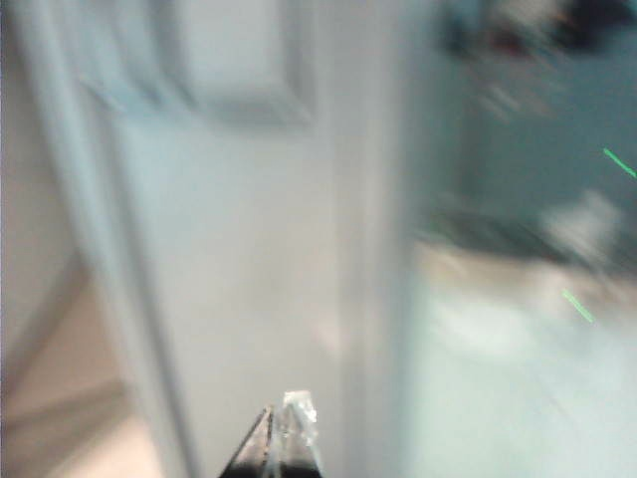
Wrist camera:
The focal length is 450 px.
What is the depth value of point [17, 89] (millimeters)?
2211 millimeters
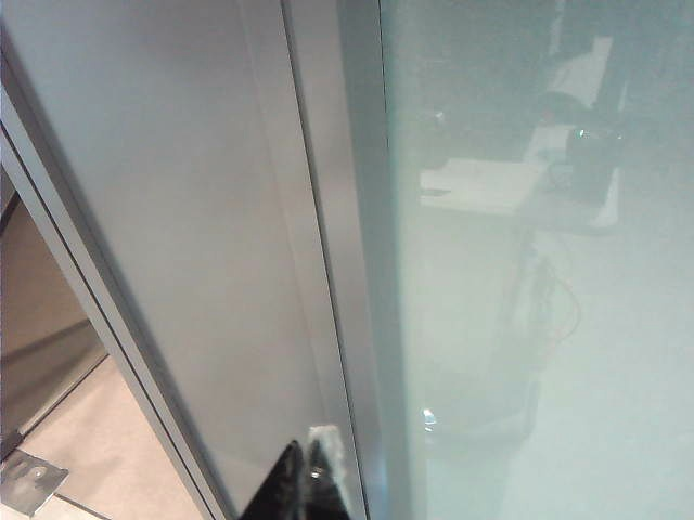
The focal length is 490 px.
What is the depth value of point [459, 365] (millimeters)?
432 millimeters
